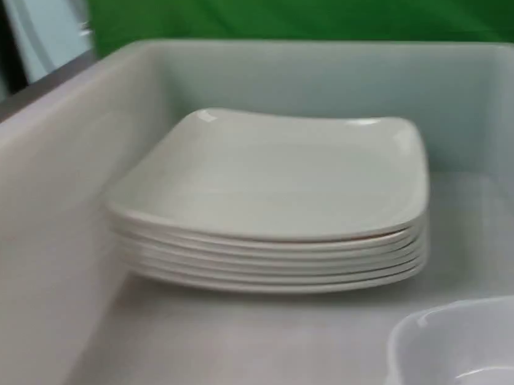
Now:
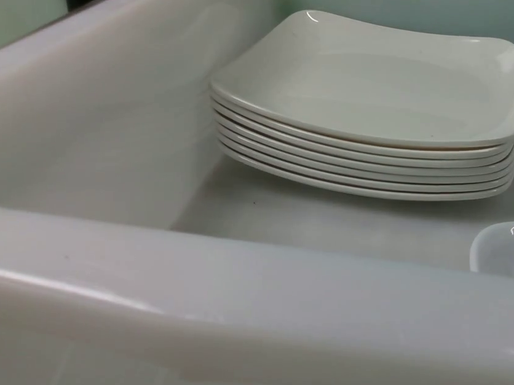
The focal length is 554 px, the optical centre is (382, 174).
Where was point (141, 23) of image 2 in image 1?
[20, 154]
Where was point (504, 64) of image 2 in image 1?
[402, 142]
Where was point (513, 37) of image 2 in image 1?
[407, 113]
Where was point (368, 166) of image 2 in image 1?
[280, 265]
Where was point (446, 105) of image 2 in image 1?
[353, 188]
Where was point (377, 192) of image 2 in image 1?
[293, 290]
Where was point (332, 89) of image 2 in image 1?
[237, 186]
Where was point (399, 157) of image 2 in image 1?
[310, 252]
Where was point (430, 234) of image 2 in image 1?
[351, 325]
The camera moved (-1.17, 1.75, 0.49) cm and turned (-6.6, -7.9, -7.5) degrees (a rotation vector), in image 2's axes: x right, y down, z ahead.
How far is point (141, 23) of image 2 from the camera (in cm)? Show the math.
In image 1: (20, 154)
Lens distortion: small
With the camera's turn undone = (20, 154) rotated by (6.6, 7.9, 7.5) degrees = (125, 54)
Shift in y = 54 - 23 = 31 px
Pixels from centre = 54 - 174 = -120 px
Depth = (focal length × move down - pixels from centre × move ahead) / shift = (554 × 1.75 - (-120) × 0.49) / 31 = (969.5 - (-58.8)) / 31 = 1028.3 / 31 = 33.2 cm
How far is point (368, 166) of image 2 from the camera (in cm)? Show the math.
In image 1: (280, 265)
Lens distortion: small
With the camera's turn undone = (280, 265) rotated by (6.6, 7.9, 7.5) degrees = (352, 191)
Shift in y = 191 - 166 = 25 px
Pixels from centre = 191 - 174 = 17 px
Depth = (focal length × move down - pixels from centre × move ahead) / shift = (554 × 1.75 - 17 × 0.49) / 25 = (969.5 - 8.33) / 25 = 961.17 / 25 = 38.4 cm
